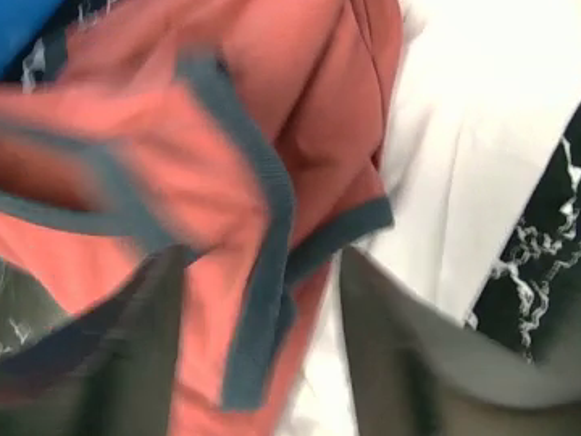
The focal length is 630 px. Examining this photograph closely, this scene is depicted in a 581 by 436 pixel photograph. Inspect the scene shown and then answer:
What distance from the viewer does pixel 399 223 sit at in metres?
0.36

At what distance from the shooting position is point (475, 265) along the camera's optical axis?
0.36 metres

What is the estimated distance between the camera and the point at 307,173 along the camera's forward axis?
1.027 ft

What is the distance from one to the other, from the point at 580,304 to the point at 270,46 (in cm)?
21.7

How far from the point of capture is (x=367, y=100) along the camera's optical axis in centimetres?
32.3

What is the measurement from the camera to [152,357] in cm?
9.9

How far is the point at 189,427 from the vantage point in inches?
13.18

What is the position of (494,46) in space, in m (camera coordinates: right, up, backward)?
(0.111, 0.094, -0.343)

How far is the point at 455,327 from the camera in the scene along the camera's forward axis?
0.10 m

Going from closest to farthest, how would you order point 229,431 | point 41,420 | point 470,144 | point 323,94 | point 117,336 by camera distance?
point 41,420
point 117,336
point 323,94
point 229,431
point 470,144

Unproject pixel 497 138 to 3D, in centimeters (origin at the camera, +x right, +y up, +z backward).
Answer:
(11.5, 4.5, -35.3)

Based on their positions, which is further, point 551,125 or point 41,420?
point 551,125

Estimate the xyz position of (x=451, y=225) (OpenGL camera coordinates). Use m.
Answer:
(0.089, -0.004, -0.355)

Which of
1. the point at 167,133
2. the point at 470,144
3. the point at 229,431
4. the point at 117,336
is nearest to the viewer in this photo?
the point at 117,336

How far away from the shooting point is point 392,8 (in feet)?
1.08

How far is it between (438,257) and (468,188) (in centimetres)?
4.2

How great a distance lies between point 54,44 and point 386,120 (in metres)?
0.23

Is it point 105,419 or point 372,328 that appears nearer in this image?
point 105,419

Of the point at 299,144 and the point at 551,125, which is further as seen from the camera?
the point at 551,125

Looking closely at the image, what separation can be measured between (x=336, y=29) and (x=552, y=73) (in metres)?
0.12

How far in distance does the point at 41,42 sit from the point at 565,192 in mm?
345

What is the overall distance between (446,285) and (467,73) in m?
0.12

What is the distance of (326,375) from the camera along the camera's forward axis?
1.187 feet
